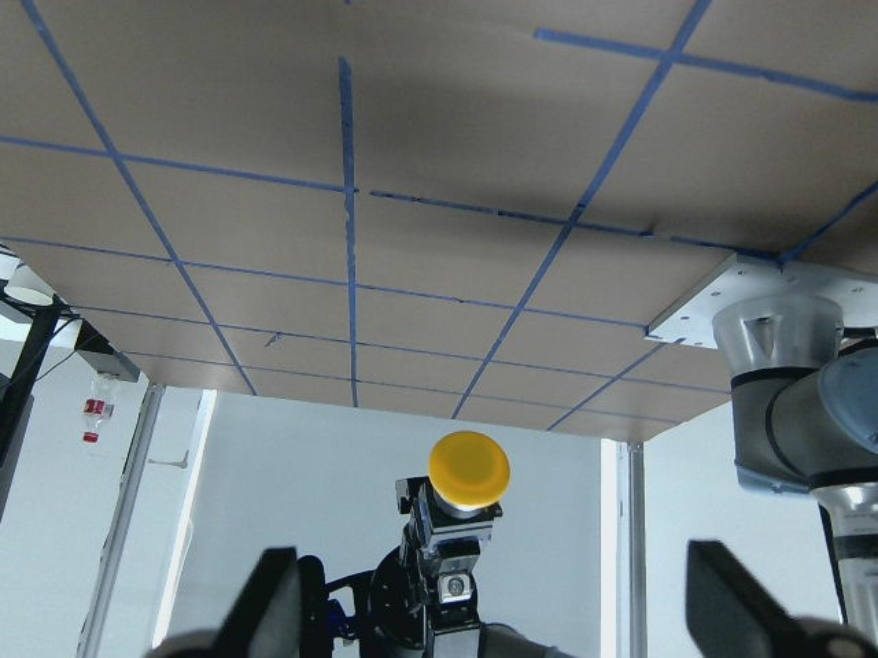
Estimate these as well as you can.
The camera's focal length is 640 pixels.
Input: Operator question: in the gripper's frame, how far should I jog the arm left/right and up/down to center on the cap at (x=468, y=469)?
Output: You'd move 3 mm to the right and 45 mm down.
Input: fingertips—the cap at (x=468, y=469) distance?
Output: 206 mm away.
